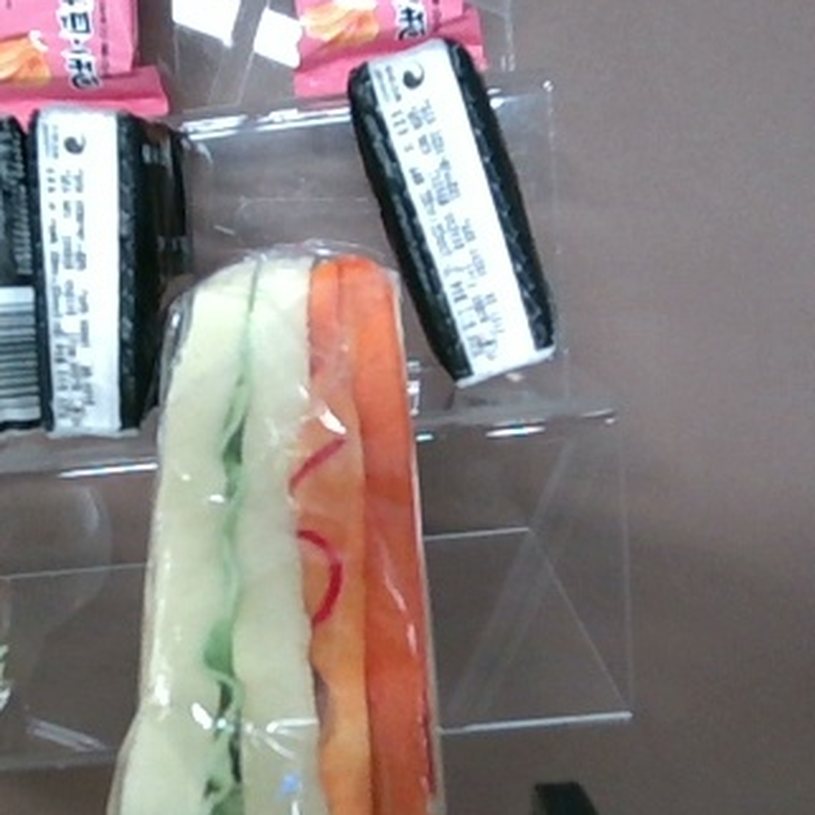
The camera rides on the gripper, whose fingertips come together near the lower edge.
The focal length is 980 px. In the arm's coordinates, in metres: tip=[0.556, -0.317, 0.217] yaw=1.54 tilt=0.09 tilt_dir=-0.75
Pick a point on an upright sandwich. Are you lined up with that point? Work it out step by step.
Upright sandwich: pixel (280, 686)
Going straight down, the gripper lands at: (254, 794)
Offset right in the picture ≈ 0.004 m
Offset up in the picture ≈ 0.017 m
Picture right, in the arm's axes = (cos(yaw), sin(yaw)) = (cos(1.54), sin(1.54)) = (0.031, 1.000)
Picture up, in the arm's axes = (-sin(yaw), cos(yaw)) = (-1.000, 0.031)
Move = offset right × picture right + offset up × picture up = 0.004 × (0.031, 1.000) + 0.017 × (-1.000, 0.031) = (-0.017, 0.005) m
New position = tip + move = (0.556, -0.317) + (-0.017, 0.005) = (0.539, -0.312) m
Distance to move = √((-0.017)² + 0.005²) = 0.018 m
Lined up (within 0.02 m)? 0.018 < 0.02, so yes
